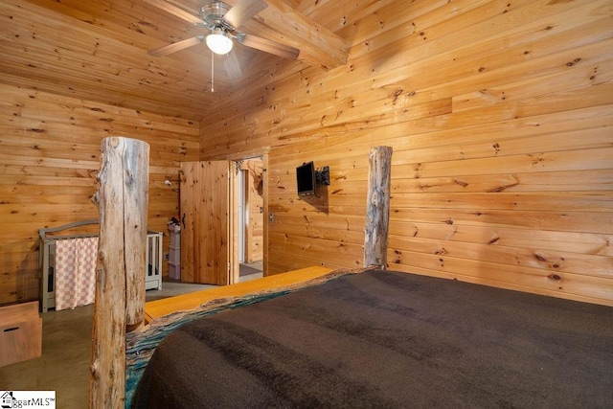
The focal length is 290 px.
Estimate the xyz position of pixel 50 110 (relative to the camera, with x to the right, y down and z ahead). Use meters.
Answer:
(-3.58, -1.31, 4.01)

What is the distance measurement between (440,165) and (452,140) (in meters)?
0.22

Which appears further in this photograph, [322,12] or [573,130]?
[322,12]

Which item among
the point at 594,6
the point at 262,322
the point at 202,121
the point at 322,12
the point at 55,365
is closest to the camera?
the point at 262,322

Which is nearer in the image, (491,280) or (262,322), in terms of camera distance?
(262,322)

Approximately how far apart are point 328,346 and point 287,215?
2.88 m

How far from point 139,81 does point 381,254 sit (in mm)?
4193

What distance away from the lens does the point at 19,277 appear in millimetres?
3826

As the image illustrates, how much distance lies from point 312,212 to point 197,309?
2.31 meters

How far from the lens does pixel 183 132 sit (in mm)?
5328

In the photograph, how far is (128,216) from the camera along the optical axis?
1.17 meters

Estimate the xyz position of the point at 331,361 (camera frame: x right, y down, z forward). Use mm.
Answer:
(80, 494, 902)

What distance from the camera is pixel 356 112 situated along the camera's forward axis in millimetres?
3047

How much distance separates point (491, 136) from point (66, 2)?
4.20 metres

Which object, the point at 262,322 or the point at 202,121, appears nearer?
the point at 262,322

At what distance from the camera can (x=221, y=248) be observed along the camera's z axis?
15.1ft

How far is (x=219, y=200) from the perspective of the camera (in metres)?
4.67

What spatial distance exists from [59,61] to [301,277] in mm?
3982

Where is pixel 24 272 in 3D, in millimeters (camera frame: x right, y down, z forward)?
(-3792, 914, 3855)

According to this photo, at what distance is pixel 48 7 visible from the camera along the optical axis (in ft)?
9.61

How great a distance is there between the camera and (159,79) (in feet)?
13.9

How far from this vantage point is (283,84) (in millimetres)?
3855

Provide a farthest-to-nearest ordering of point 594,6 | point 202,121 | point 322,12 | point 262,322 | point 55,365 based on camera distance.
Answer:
1. point 202,121
2. point 322,12
3. point 55,365
4. point 594,6
5. point 262,322
